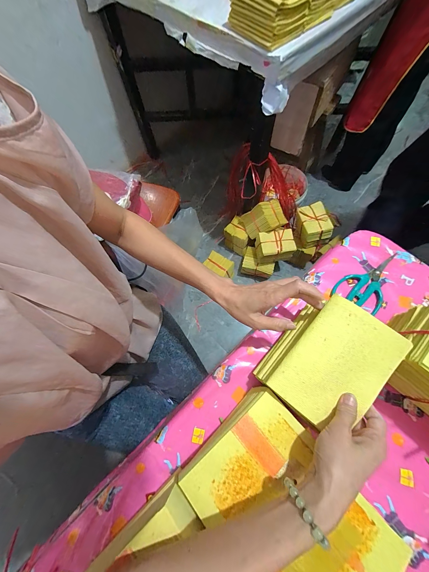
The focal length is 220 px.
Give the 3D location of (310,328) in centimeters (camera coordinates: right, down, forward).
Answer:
(13.7, 6.0, 31.8)

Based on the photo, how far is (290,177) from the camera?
1.167m

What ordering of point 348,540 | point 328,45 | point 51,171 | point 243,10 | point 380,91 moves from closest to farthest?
point 51,171
point 348,540
point 243,10
point 328,45
point 380,91

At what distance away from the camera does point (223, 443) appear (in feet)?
0.951

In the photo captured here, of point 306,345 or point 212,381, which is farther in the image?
point 212,381

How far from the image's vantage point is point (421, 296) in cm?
41.6

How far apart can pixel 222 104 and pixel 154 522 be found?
1.600 meters

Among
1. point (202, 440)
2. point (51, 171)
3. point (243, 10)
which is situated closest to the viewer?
point (51, 171)

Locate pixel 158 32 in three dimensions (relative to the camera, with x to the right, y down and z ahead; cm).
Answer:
(-26.3, -118.4, 103.9)

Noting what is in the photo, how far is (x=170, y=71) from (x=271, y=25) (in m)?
0.849

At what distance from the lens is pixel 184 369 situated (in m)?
0.586

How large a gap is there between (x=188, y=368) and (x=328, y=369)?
38.4 cm

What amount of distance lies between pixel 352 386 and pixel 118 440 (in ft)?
1.680

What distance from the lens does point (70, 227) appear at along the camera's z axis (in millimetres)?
224

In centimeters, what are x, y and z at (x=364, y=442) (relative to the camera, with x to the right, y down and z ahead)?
(16.5, 17.2, 24.5)

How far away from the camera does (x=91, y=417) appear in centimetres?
49.3

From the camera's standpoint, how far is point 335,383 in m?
0.294

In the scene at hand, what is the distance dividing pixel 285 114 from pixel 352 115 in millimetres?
350

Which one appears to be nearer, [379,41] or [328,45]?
[328,45]

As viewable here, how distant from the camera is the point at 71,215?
0.217 metres

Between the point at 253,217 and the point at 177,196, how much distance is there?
0.372 metres

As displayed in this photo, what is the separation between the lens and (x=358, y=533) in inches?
10.16

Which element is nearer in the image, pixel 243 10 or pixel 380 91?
pixel 243 10
